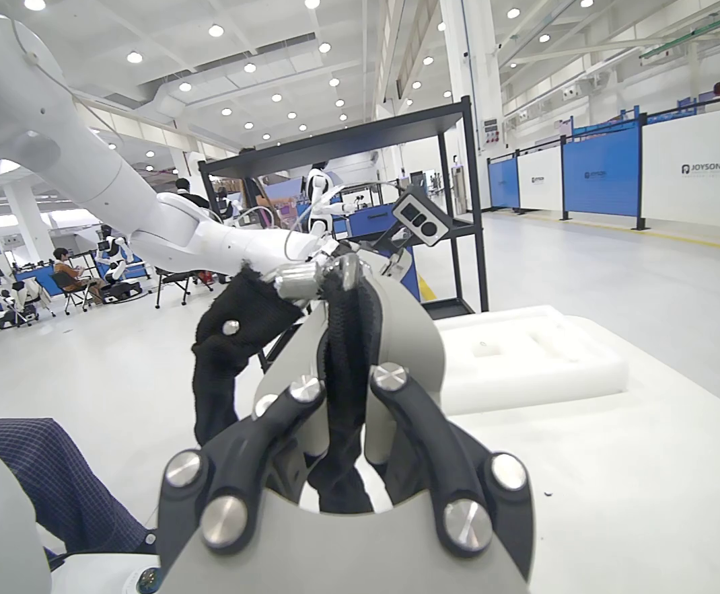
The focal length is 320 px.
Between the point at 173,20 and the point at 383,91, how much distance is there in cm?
331.8

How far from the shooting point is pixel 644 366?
41.9 centimetres

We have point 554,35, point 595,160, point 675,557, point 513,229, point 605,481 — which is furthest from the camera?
point 554,35

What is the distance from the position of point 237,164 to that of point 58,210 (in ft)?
19.879

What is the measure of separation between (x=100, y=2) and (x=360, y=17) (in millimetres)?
3170

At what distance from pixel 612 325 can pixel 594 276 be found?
821 mm

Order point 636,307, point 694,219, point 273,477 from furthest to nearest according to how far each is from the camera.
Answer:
point 694,219 > point 636,307 > point 273,477

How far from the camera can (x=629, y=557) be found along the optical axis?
223 mm

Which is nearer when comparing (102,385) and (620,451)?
(620,451)

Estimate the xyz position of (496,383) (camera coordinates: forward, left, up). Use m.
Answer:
(0.402, -0.171, -0.112)

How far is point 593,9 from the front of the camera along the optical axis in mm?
4141

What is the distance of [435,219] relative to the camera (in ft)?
1.181

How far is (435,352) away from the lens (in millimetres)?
89

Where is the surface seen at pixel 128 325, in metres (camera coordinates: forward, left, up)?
(3.370, 2.513, -0.315)

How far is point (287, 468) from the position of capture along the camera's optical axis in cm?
7.7

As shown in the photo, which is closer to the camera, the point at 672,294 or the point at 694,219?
the point at 672,294

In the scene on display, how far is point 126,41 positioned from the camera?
379.4cm

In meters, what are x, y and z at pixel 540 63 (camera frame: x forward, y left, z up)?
(5.063, -2.906, 3.789)

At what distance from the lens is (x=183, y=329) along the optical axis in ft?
9.776

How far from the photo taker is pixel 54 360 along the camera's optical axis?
2.695m

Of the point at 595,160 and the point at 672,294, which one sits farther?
the point at 595,160

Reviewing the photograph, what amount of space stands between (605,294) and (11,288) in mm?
6205

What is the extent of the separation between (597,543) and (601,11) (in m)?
6.527
